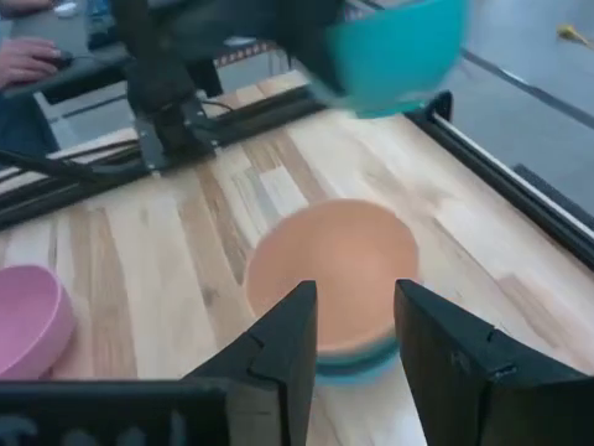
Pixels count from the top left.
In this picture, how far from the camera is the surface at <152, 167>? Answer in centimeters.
Somewhere near 65.8 cm.
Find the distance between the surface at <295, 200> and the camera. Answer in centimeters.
Its depth is about 58.0 cm.
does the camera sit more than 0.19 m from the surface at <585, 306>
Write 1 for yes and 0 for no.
1
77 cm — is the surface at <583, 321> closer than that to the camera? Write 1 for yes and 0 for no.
1
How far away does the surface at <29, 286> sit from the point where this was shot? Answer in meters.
About 0.484 m from the camera.
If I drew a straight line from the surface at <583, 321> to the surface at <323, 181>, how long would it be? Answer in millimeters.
I'd say 363 mm.
